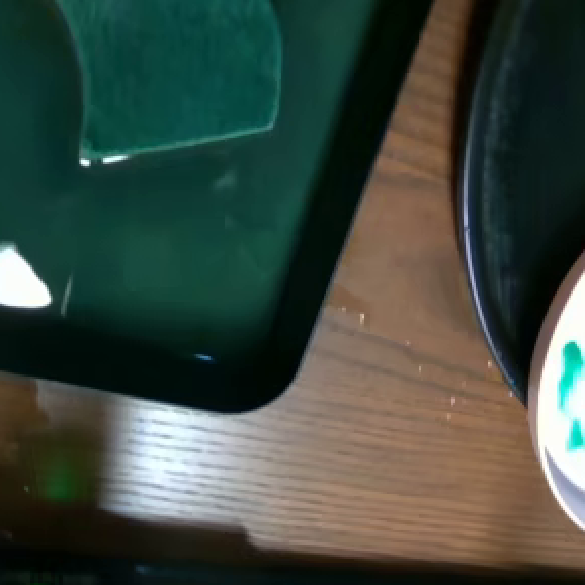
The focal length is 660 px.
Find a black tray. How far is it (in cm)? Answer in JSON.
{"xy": [579, 140], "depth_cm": 27.5}
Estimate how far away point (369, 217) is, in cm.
27.3
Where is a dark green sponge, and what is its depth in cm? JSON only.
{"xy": [175, 33], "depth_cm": 20.2}
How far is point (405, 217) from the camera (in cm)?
27.7
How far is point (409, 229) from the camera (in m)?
0.280
